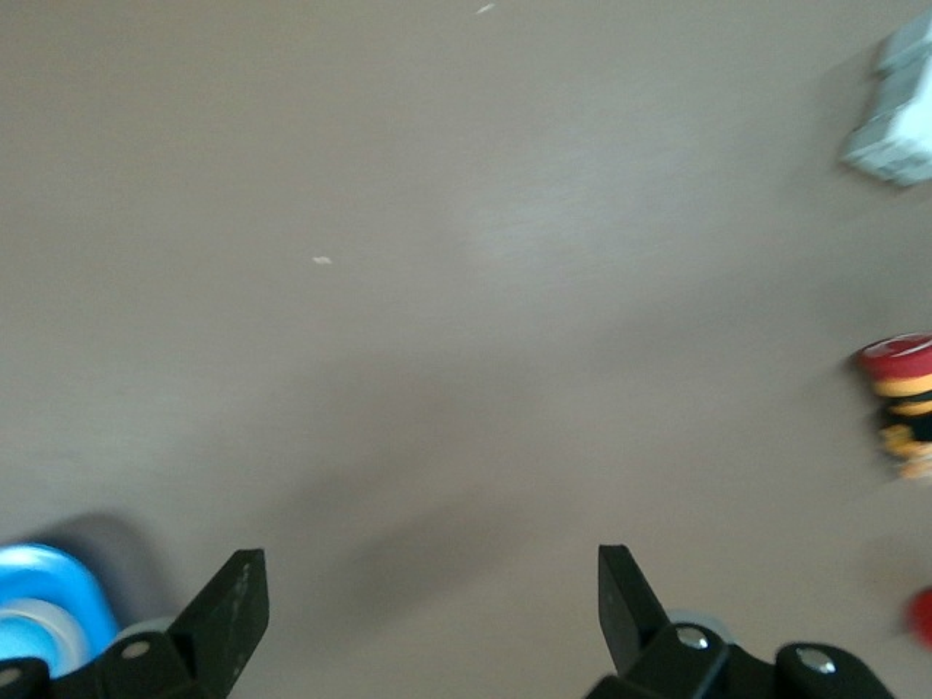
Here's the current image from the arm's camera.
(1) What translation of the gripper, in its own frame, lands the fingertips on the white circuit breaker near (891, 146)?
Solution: Right 23.0 cm; up 15.0 cm; forward 14.0 cm.
